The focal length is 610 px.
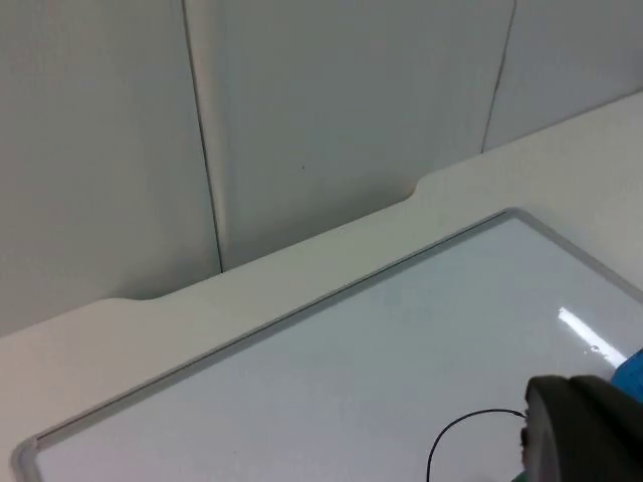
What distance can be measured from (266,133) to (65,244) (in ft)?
0.71

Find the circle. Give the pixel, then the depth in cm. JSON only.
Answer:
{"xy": [454, 442], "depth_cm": 51.1}

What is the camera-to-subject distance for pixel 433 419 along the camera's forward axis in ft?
1.73

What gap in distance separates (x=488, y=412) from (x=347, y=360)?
131 millimetres

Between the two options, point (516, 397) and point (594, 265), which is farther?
point (594, 265)

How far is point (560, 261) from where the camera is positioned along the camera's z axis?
684 mm

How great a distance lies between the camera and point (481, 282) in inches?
25.76

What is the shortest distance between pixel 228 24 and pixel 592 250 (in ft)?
1.54

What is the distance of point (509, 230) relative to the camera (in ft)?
2.37

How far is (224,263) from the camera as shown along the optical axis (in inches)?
27.47

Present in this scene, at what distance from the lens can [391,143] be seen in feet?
2.43

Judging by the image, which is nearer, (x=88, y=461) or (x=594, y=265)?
(x=88, y=461)

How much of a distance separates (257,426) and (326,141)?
316 mm

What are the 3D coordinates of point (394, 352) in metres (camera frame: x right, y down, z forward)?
(0.065, 0.095, 0.579)

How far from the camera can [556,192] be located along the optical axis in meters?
0.80

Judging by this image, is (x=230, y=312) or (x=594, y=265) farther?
(x=594, y=265)

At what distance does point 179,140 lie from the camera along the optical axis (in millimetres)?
566

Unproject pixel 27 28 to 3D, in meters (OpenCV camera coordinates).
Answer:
(-0.211, -0.158, 0.440)
